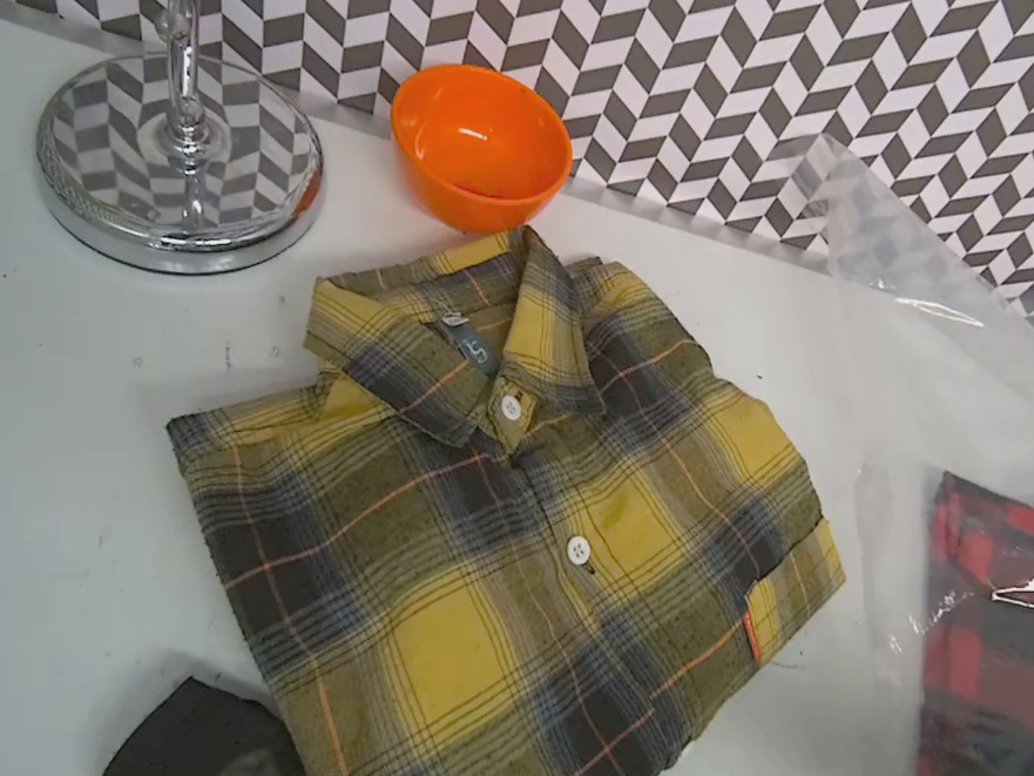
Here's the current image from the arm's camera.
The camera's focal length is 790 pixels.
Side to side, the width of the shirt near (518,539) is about 28.2 cm.
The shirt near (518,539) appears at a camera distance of 36.4 cm.
